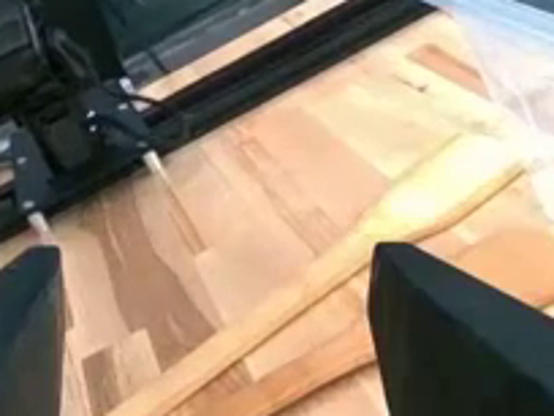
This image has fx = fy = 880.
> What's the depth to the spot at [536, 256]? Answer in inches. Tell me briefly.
The spot at [536, 256] has a depth from the camera of 18.2 inches.
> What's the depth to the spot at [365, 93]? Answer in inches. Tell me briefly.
The spot at [365, 93] has a depth from the camera of 27.2 inches.
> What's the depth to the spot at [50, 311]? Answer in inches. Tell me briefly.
The spot at [50, 311] has a depth from the camera of 3.5 inches.
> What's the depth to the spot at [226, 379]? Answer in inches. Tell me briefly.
The spot at [226, 379] has a depth from the camera of 18.7 inches.
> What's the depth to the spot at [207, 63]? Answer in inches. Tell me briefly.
The spot at [207, 63] has a depth from the camera of 34.5 inches.
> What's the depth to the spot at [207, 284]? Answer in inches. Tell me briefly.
The spot at [207, 284] has a depth from the camera of 21.8 inches.
